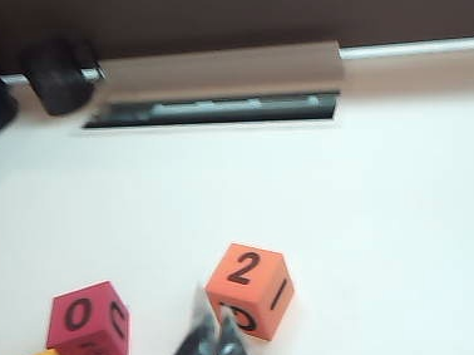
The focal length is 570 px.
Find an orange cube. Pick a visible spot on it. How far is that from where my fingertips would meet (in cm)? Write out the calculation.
Where the fingertips would meet: at (216, 329), depth ≈ 9.6 cm
Orange cube: at (251, 289), depth ≈ 45.4 cm
Ahead = object depth - fingertip depth = 45.4 - 9.6 = 35.8 cm
Right of the fingertips ≈ -0.5 cm
Down from the fingertips ≈ 10.8 cm
Distance = √(ahead² + right² + down²) = √(35.8² + (-0.5)² + 10.8²) = 37.4 cm
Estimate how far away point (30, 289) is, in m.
0.58
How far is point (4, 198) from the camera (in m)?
0.73
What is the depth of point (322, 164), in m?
0.64
